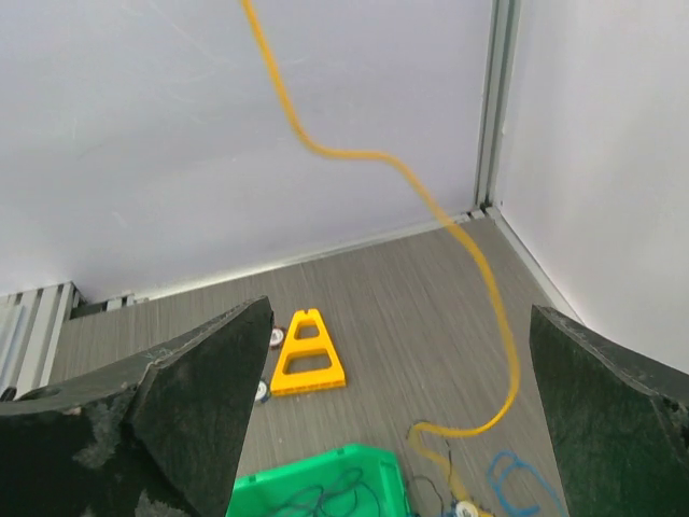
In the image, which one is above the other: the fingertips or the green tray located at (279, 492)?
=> The fingertips.
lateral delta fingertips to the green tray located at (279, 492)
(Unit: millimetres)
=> 129 millimetres left.
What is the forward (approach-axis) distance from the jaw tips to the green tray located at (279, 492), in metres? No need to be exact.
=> 0.04 metres.
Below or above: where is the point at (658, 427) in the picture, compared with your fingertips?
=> Below.
